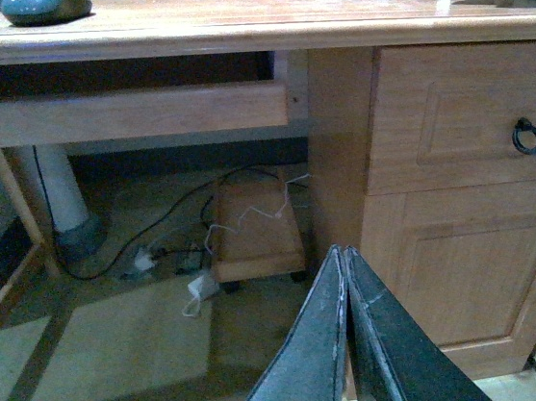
Input: From the wrist camera's point of view, how high or low is the mouse at (35, 2) relative to the gripper's aim (meters)? Reply in plain English.
Output: Measured in the wrist cam image, the mouse at (35, 2)'s vertical distance from the end effector's aim line is 0.030 m up.
Input: Which way to the mouse at (35, 2) from the tool tip, left or right? Reply in plain English.
Output: The lateral correction needed for the mouse at (35, 2) is to the left.
Input: gripper pushed 0.2 m where it points... still short of the mouse at (35, 2)? Yes or no?
Output: Yes.
